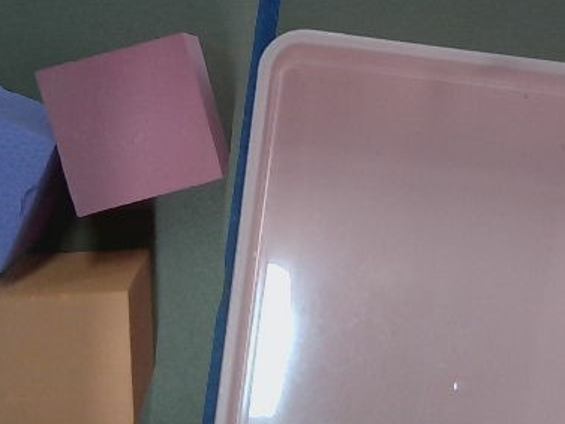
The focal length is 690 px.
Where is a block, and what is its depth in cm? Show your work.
Position in the image: (134, 119)
Opposite edges: (115, 51), (154, 195)
Size in pixels = √((154 - 115)² + (195 - 51)²) = 149 px
True size ≈ 5.9 cm
Distance = focal length · true size / size in pixels = 690 · 5.9 / 149 = 27.3 cm
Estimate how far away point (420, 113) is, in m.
0.336
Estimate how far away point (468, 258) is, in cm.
34.6
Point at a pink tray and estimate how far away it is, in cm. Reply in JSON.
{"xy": [480, 235], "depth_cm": 34.5}
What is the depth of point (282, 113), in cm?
33.2
